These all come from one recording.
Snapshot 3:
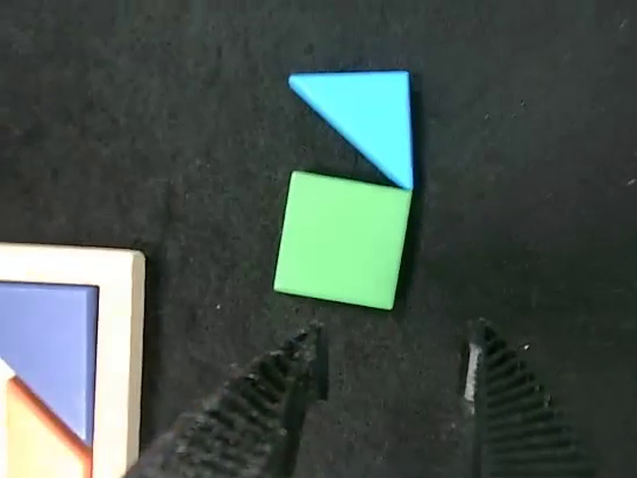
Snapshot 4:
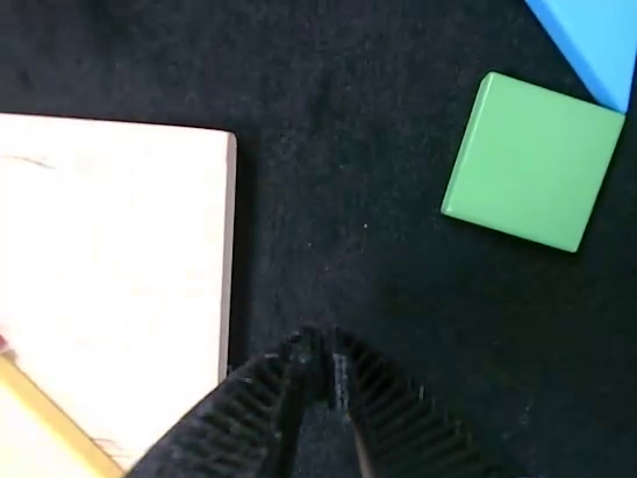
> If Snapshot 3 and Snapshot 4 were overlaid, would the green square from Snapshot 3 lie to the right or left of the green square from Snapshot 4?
left
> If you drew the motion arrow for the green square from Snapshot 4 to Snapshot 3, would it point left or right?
left
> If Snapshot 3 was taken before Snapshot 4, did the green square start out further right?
no
